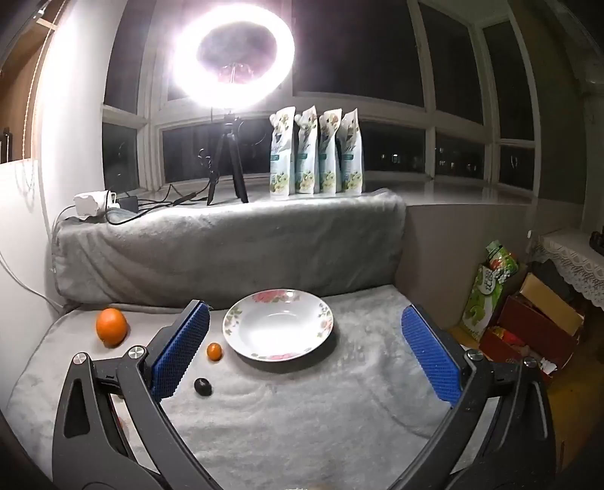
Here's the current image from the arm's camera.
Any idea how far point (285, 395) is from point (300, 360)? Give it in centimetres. about 6.9 cm
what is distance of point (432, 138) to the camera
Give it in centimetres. about 120.2 cm
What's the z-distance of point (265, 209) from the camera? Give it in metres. about 0.405 m
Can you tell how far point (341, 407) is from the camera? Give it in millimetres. about 224 mm
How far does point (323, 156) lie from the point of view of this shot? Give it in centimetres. about 57.3 cm
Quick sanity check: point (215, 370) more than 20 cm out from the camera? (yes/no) yes
